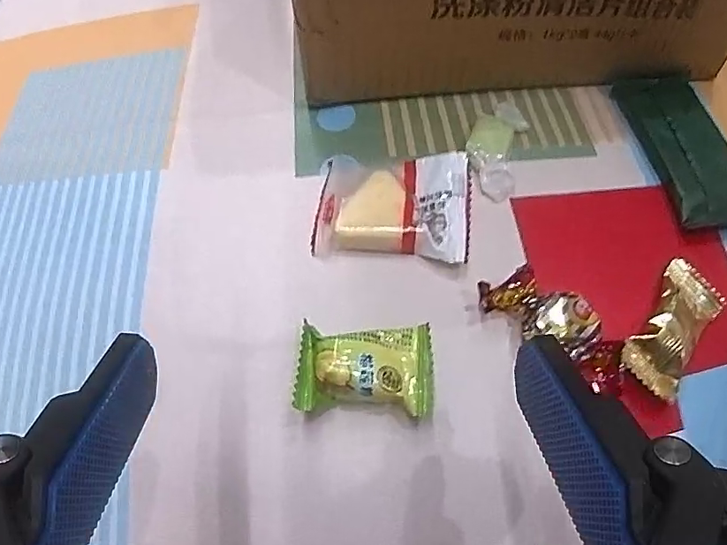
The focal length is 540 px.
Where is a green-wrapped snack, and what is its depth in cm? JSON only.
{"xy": [361, 371], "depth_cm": 16.1}
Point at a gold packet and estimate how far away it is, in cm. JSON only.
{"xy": [672, 329], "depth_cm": 15.9}
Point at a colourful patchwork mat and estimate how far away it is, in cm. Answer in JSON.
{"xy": [57, 124], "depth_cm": 25.2}
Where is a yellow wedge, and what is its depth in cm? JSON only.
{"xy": [392, 208], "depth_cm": 19.9}
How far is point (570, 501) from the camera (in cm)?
8.0
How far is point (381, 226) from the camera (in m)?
0.195
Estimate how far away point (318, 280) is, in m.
0.196
